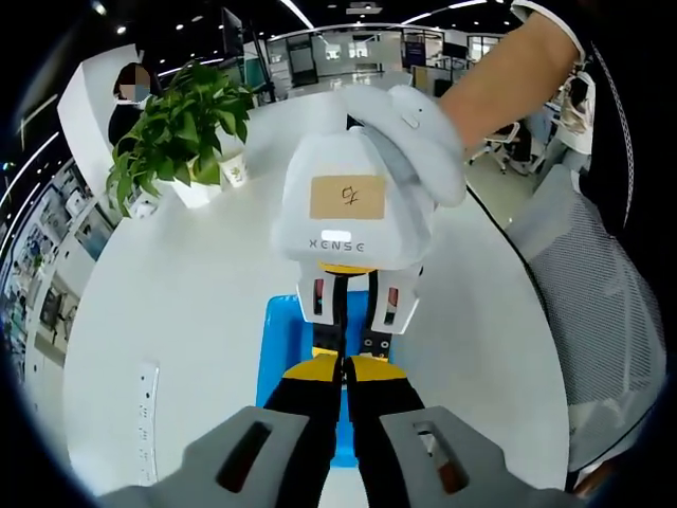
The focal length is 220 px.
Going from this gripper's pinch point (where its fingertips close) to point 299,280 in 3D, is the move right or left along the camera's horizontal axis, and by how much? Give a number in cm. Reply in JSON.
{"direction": "left", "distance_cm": 3.4}

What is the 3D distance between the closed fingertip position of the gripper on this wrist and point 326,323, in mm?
45

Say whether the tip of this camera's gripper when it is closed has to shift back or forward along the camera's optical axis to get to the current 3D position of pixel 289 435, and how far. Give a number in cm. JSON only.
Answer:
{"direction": "back", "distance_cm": 7.1}

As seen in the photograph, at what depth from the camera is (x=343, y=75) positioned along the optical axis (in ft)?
13.459

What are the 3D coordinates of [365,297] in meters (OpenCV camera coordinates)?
(0.023, 0.043, 0.217)

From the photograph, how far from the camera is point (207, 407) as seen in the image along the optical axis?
0.189 metres

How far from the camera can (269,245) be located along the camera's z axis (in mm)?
349

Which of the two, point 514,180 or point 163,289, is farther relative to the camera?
point 514,180

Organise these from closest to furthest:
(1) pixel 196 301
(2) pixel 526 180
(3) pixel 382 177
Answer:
(3) pixel 382 177 → (1) pixel 196 301 → (2) pixel 526 180

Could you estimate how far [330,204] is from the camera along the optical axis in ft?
0.240

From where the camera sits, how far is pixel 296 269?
312 millimetres

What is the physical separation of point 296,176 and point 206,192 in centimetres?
50.4

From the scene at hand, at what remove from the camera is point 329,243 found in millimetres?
75

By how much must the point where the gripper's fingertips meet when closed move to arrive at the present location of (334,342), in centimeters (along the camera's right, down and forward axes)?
(-0.9, 0.7, 4.2)

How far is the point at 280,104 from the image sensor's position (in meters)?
1.166

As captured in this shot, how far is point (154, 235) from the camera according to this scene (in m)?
0.432

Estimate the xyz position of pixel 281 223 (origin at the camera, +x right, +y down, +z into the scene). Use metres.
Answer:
(-0.022, -0.011, 0.079)

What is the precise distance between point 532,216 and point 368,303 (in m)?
0.323

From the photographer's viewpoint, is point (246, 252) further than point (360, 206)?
Yes

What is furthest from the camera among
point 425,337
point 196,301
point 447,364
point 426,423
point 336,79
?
point 336,79

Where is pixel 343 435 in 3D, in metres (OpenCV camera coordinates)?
(0.001, 0.179, 0.168)

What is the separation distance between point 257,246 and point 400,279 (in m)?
0.278

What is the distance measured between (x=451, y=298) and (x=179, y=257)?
481 mm

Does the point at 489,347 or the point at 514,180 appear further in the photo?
the point at 514,180

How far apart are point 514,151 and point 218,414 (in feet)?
9.063

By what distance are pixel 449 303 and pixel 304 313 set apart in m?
0.185

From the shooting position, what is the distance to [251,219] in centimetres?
39.9
